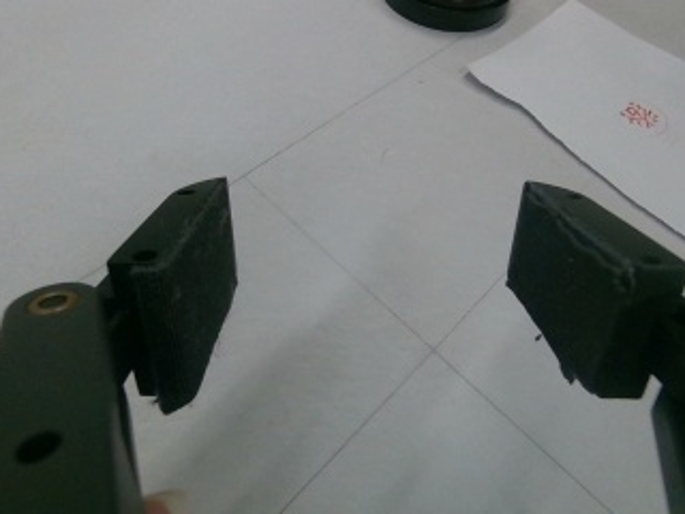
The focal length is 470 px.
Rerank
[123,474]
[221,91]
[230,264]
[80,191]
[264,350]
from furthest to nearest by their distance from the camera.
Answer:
[221,91], [80,191], [264,350], [230,264], [123,474]

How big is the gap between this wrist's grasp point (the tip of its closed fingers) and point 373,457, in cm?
6.2

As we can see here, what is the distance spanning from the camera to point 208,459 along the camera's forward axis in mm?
122

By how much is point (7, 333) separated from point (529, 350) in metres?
0.135

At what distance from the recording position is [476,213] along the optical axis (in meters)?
0.173

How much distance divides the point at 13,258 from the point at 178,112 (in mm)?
81

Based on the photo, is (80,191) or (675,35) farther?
(675,35)

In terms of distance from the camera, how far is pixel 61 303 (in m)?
0.076

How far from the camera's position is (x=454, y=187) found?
0.179 meters

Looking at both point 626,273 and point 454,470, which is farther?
point 454,470

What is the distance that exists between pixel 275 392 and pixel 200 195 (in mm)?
62

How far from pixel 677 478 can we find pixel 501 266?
10.0 cm

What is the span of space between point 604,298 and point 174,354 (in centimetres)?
7.4

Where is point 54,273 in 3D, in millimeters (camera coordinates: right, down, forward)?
(-91, 5, 145)

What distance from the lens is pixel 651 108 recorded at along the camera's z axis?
212 mm

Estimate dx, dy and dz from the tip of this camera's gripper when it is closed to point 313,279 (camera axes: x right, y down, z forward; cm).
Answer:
(-1.4, 1.2, 4.5)

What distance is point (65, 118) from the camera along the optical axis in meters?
0.180

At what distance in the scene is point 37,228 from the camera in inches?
6.05

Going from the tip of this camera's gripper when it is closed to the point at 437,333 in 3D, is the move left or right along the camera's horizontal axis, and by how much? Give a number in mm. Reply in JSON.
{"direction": "right", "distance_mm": 25}

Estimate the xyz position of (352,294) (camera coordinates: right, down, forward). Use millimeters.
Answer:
(3, 12, 151)

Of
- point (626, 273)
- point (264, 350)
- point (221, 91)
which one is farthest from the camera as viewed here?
point (221, 91)

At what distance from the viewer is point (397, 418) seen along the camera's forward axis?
0.431 feet

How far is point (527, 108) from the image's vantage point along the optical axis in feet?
0.668

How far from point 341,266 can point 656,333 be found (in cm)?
9.6

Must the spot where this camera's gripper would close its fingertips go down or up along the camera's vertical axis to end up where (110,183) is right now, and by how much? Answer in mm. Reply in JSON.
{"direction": "up", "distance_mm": 22}

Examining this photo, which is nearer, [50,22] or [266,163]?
[266,163]

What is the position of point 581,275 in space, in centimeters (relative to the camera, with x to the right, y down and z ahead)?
(4.3, 0.3, 8.4)
